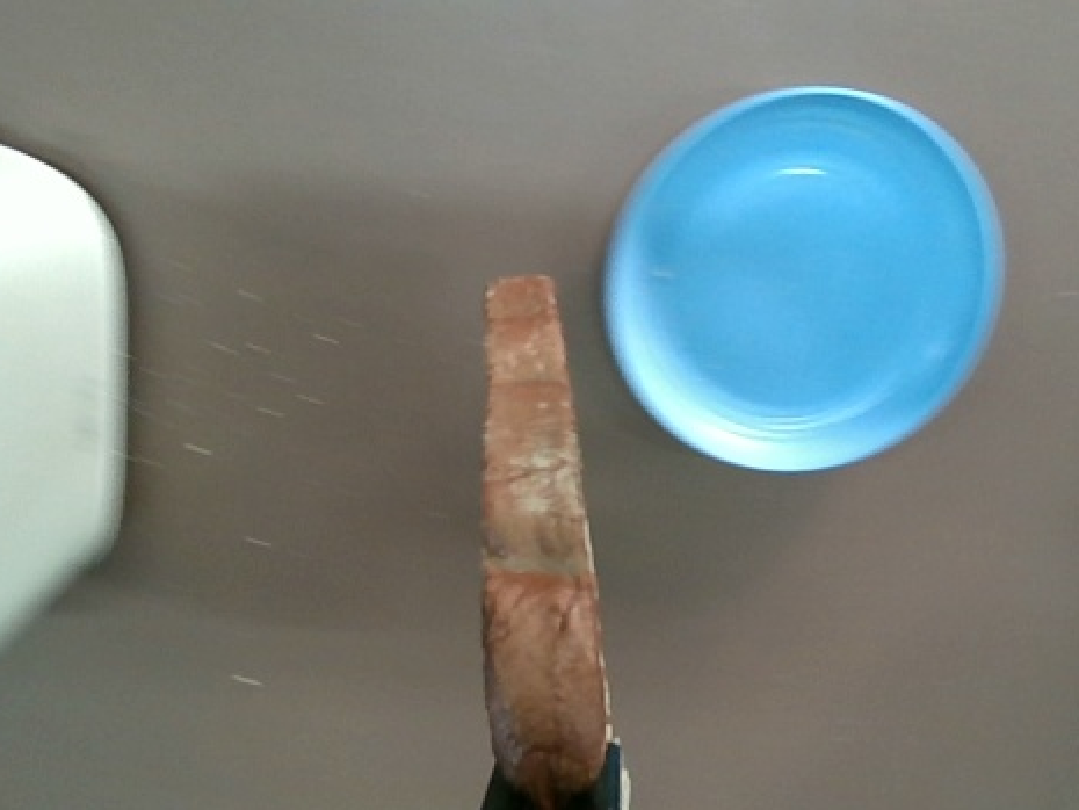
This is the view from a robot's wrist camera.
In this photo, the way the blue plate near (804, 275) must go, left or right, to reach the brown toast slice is left.
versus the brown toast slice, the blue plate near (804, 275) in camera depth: farther
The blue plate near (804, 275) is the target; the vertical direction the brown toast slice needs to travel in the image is up.
